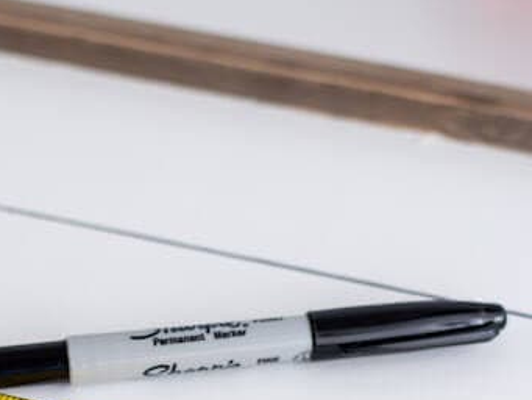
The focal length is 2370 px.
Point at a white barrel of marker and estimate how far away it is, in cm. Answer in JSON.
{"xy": [186, 347], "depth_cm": 60.1}
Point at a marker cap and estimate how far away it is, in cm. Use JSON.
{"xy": [403, 327], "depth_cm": 60.4}
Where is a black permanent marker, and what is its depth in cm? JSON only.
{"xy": [230, 342], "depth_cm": 60.1}
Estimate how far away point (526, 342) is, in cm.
61.5
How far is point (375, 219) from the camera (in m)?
0.645
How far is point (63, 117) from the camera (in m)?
0.674
